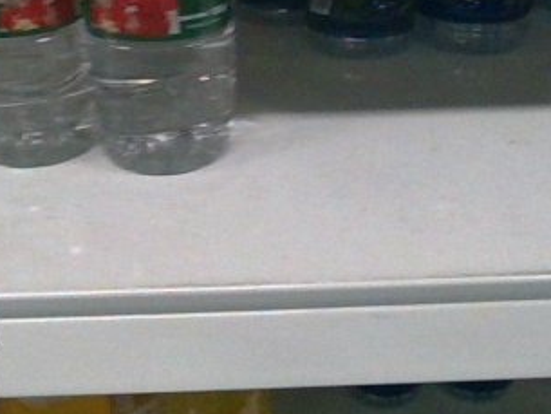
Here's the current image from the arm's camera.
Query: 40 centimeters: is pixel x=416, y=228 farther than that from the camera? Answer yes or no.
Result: No
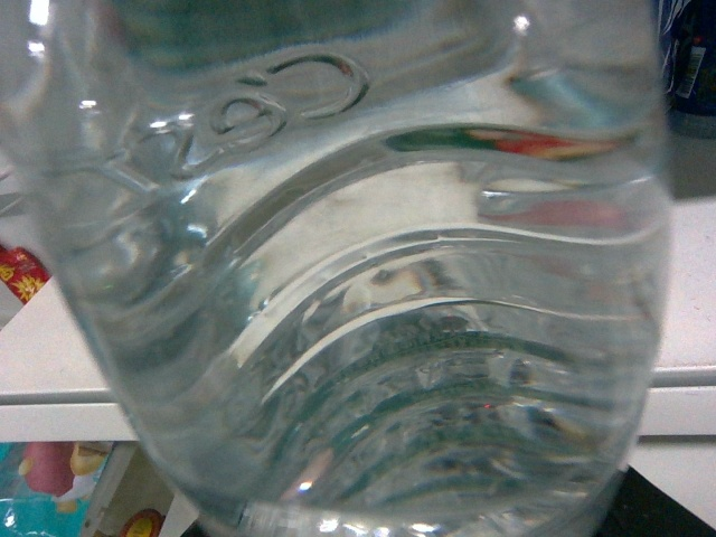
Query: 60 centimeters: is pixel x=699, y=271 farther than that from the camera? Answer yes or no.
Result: No
